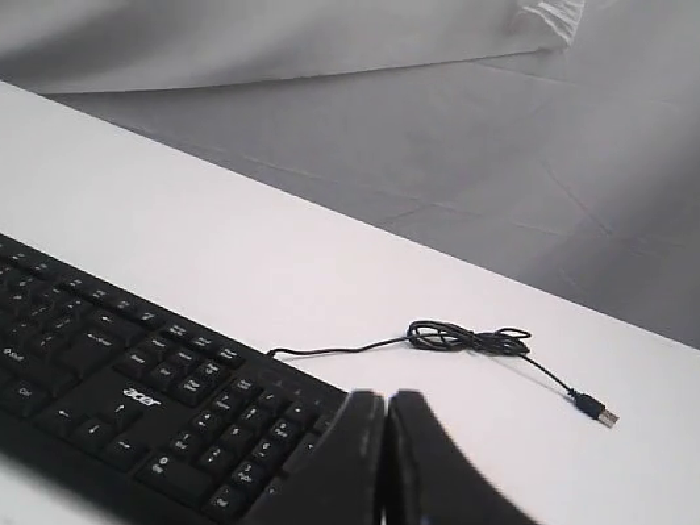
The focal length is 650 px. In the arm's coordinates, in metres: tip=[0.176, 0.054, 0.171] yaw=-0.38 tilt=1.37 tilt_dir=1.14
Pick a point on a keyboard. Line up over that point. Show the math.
Keyboard: at (169, 421)
Where the gripper would land: below the image
Gap right in the image ≈ -0.070 m
Gap up in the image ≈ 0.181 m
Image right, in the arm's axes = (cos(yaw), sin(yaw)) = (cos(-0.38), sin(-0.38)) = (0.929, -0.371)
Image up, in the arm's axes = (-sin(yaw), cos(yaw)) = (0.371, 0.929)
Move = gap right × image right + gap up × image up = -0.070 × (0.929, -0.371) + 0.181 × (0.371, 0.929) = (0.002, 0.194) m
Goal = tip + move = (0.176, 0.054) + (0.002, 0.194) = (0.178, 0.248) m
Length of the move = √(0.002² + 0.194²) = 0.194 m
Lined up before moving (within 0.02 m)? 0.194 ≥ 0.02, so no
